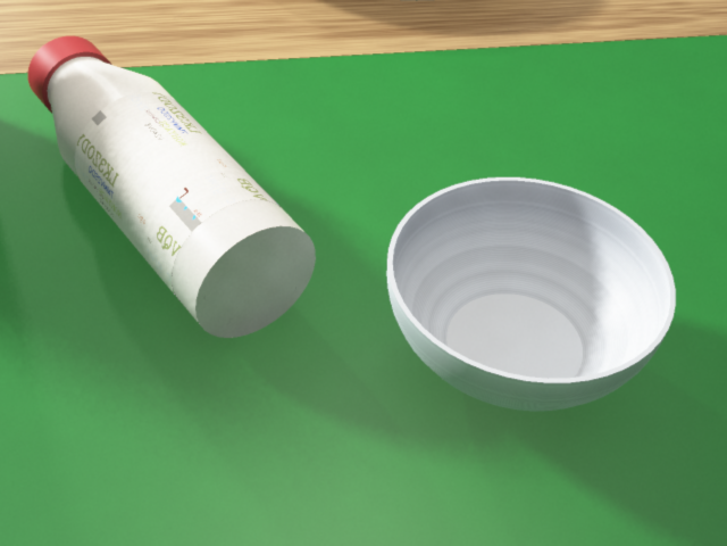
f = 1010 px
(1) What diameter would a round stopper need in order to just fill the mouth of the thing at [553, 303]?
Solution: 0.089 m
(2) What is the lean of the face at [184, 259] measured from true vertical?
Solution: 31 deg
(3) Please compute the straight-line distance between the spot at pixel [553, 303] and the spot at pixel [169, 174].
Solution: 0.139 m
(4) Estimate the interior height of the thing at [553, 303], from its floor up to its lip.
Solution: 0.035 m
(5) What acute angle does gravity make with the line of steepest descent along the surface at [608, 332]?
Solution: 46 deg
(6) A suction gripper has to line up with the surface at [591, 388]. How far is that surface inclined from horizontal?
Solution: 84 deg
